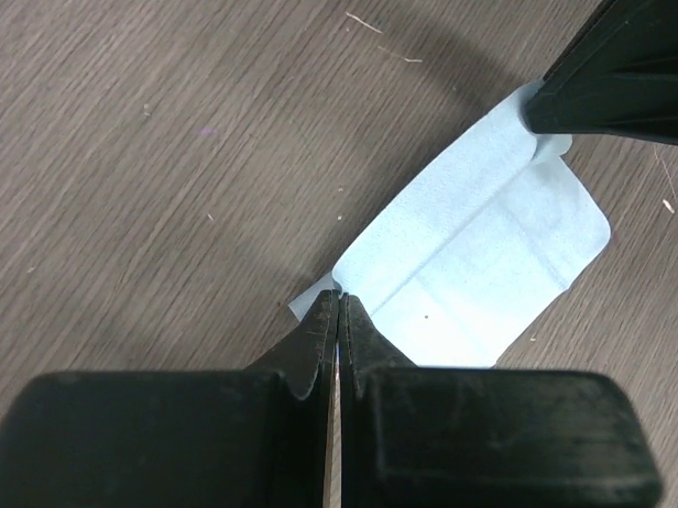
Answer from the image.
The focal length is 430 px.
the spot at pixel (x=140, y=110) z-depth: 16.6 centimetres
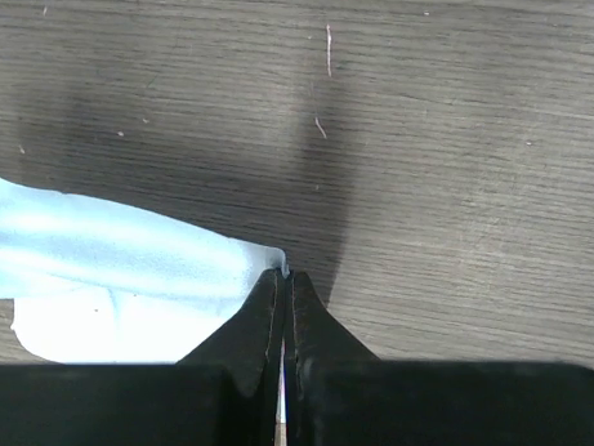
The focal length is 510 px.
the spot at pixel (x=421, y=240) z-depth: 19.1 centimetres
